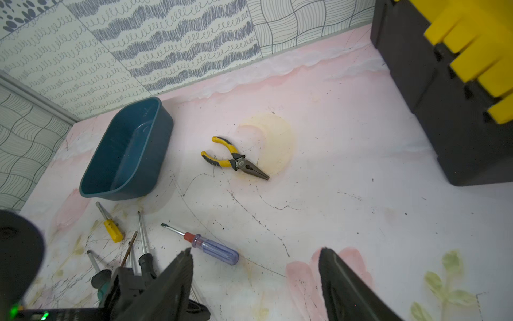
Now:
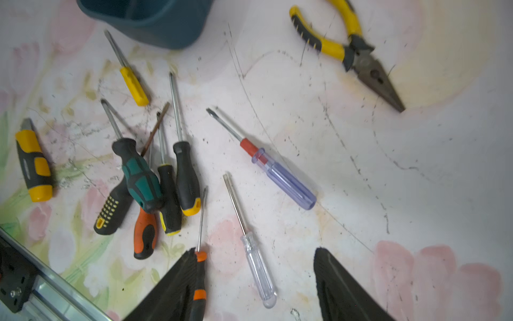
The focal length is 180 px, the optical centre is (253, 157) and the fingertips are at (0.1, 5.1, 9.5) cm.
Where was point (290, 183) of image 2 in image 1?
[217, 249]
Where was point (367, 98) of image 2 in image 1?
[251, 179]
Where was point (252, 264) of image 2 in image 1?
out of view
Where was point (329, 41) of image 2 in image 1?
[222, 160]
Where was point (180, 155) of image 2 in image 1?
[143, 264]
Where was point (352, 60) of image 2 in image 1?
[235, 164]
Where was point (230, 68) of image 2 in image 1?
[176, 193]
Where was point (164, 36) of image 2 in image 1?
[133, 191]
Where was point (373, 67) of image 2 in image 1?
[246, 164]
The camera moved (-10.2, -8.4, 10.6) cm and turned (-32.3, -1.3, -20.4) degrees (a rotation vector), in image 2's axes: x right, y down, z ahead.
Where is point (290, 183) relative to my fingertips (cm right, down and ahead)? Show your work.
Same point in image 1: (217, 249)
Lens distortion: small
With the camera's turn undone = (217, 249) rotated by (32.3, 1.3, 20.4) degrees = (214, 127)
Shift in x = 214 - 290 = -76 px
Pixels from centre = 214 - 253 = -39 px
Depth = (focal length × move right - pixels from centre × move ahead) / shift = (180 × (-10.2) - (-39) × 10.6) / (-76) = (-1836 - (-413.4)) / (-76) = -1422.6 / (-76) = 18.7 cm
Right of the camera = (x - centre x) × depth / focal length = (290 - 253) × 18.7 / 180 = 3.8 cm
Down from the camera = (y - centre y) × depth / focal length = (183 - 157) × 18.7 / 180 = 2.7 cm
From the fingertips = (right, down, depth) - fingertips = (3.8, 2.7, 18.7) - (0.1, 5.1, 9.5) = (3.7, -2.4, 9.2) cm
Would closing now pinch that exact spot? no
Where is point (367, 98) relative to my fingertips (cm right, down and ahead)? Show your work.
Same point in image 1: (251, 179)
Lens distortion: small
With the camera's turn undone = (251, 179) rotated by (32.3, 1.3, 20.4) degrees = (266, 73)
Shift in x = 266 - 367 = -101 px
Pixels from centre = 266 - 253 = 13 px
Depth = (focal length × move right - pixels from centre × move ahead) / shift = (180 × (-10.2) - 13 × 10.6) / (-101) = (-1836 - 137.8) / (-101) = -1973.8 / (-101) = 19.5 cm
Right of the camera ≈ 12.3 cm
Down from the camera ≈ -6.0 cm
From the fingertips = (right, down, depth) - fingertips = (12.3, -6.0, 19.5) - (0.1, 5.1, 9.5) = (12.2, -11.1, 10.0) cm
Would closing now pinch that exact spot? no
